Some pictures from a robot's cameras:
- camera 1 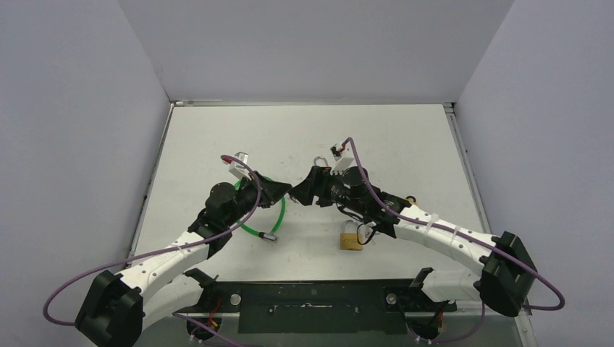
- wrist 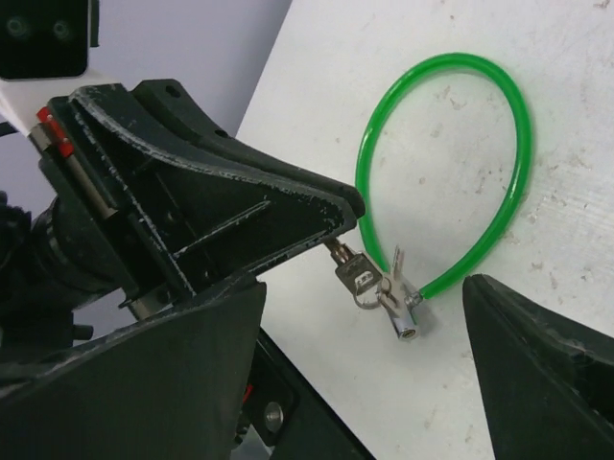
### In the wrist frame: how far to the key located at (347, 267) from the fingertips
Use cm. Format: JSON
{"value_cm": 3.3}

